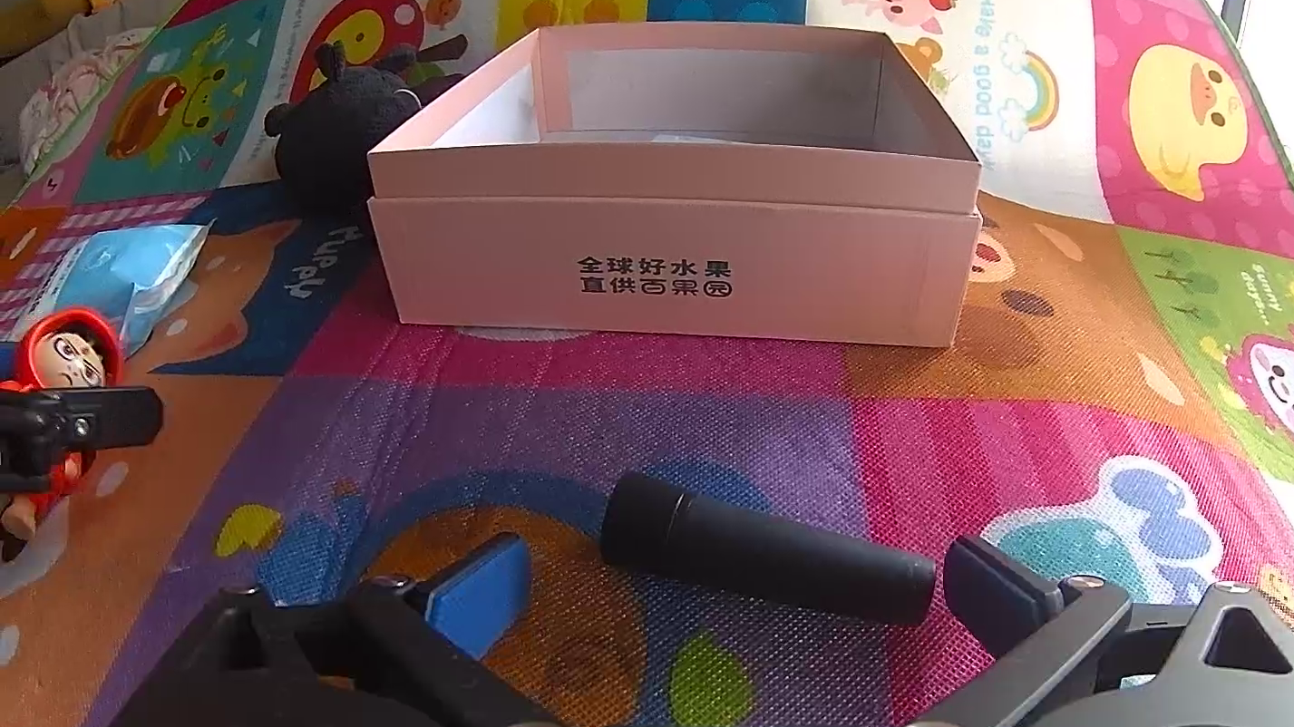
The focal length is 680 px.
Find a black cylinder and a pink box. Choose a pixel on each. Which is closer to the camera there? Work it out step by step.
Black cylinder: pixel (657, 528), depth ≈ 14.1 cm
Pink box: pixel (743, 179), depth ≈ 18.8 cm
Comparison: 14.1 < 18.8
Answer: black cylinder
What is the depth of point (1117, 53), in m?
0.375
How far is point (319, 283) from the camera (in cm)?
25.9
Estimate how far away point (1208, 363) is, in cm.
29.6
